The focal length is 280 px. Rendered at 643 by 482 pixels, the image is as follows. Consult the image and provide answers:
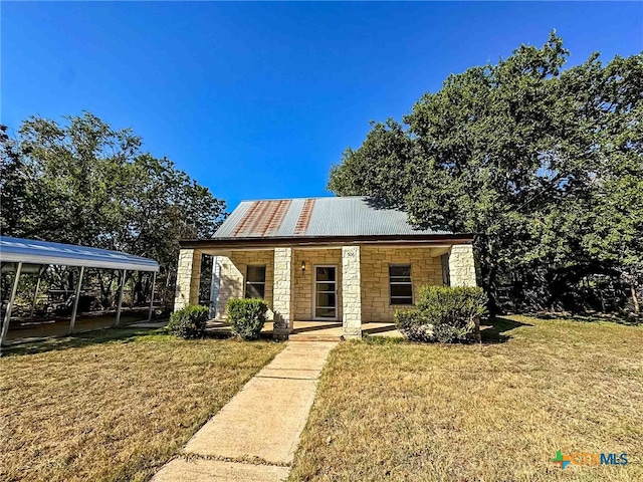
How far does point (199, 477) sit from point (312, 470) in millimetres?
966

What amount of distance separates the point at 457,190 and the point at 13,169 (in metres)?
19.7

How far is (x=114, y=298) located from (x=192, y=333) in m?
12.3

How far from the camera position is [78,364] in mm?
5570

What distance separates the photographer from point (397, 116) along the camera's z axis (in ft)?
42.6

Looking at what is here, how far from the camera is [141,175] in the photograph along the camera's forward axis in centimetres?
1550

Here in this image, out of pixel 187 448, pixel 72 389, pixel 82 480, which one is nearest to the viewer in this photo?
pixel 82 480

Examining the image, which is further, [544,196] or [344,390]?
[544,196]

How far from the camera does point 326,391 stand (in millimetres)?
4273

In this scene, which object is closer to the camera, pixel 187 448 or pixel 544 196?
pixel 187 448

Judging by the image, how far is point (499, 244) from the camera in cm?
1102

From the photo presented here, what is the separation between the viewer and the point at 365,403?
379 centimetres

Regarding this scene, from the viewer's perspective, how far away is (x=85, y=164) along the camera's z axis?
620 inches

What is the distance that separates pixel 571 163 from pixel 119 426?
564 inches

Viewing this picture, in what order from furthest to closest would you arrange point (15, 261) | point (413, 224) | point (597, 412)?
point (413, 224), point (15, 261), point (597, 412)

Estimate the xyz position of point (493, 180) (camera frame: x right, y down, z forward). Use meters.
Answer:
(6.90, -2.44, 11.09)

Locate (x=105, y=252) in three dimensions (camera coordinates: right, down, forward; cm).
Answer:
(-873, 47, 1122)

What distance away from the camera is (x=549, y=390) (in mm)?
4234

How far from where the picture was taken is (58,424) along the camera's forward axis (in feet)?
10.6

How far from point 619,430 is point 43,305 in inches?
773

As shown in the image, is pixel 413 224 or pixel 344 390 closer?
pixel 344 390

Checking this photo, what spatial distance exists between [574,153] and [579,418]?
10.5 meters

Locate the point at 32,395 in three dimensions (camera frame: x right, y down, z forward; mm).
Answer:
(-4254, 2271, 4078)
